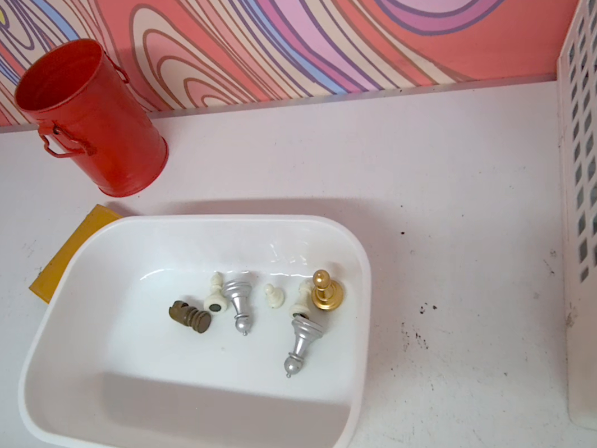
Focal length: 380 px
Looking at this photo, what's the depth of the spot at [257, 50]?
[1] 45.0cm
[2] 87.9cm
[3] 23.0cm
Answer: 1
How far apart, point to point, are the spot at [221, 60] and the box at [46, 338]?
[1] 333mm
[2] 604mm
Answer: 1
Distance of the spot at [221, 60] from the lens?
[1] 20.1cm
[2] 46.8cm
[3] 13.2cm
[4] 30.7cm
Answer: 2
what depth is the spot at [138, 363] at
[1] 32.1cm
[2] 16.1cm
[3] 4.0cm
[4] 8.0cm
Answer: 1
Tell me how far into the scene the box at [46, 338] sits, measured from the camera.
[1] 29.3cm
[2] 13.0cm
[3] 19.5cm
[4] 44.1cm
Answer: 1
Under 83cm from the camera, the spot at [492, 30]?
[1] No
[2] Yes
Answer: 2
